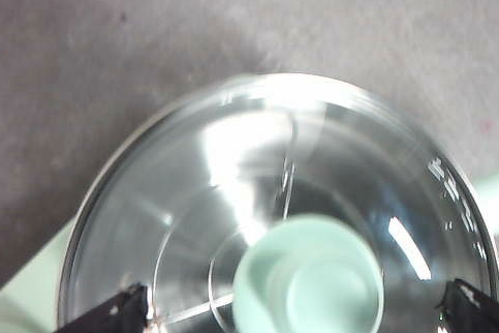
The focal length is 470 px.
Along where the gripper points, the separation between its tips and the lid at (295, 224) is 2.8 centimeters.
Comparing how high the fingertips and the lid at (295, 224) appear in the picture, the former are lower.
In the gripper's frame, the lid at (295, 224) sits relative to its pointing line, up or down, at 0.7 centimeters up.
